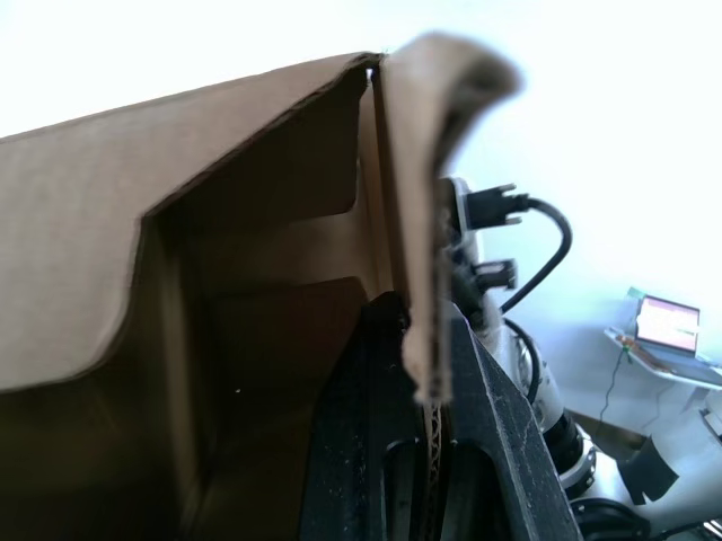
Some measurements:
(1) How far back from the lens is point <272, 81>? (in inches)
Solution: 2.4 in
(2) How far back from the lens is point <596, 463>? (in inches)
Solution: 12.7 in
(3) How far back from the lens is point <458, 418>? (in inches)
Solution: 2.5 in
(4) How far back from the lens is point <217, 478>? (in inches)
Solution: 4.4 in
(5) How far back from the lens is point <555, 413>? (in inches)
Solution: 12.2 in
